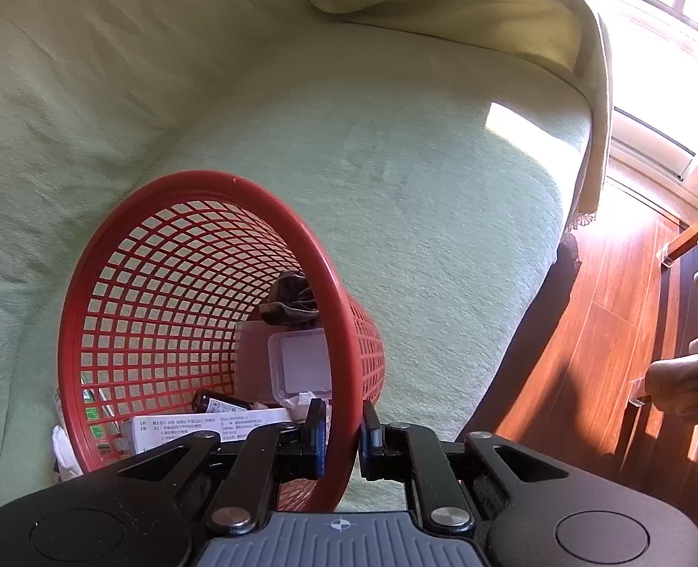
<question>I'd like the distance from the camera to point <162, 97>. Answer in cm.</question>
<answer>About 43.4 centimeters</answer>
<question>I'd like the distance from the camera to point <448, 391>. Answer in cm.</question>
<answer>About 32.8 centimeters</answer>
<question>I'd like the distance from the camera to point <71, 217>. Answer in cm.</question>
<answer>About 39.4 centimeters</answer>
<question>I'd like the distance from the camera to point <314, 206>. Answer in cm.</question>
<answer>About 41.6 centimeters</answer>
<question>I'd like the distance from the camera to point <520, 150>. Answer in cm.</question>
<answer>About 41.4 centimeters</answer>
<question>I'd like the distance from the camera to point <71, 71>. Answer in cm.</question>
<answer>About 29.5 centimeters</answer>
